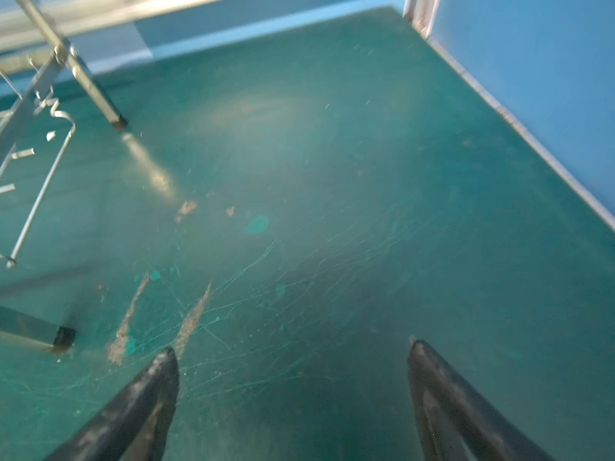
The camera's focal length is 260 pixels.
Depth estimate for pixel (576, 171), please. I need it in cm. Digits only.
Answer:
24.7
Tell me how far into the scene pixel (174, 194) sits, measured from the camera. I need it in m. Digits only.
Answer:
0.227
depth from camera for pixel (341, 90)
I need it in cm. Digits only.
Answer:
28.3
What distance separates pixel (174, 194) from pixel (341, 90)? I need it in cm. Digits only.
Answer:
20.4
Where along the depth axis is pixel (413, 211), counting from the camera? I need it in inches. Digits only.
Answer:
8.0
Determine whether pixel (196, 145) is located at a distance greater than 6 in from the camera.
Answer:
Yes
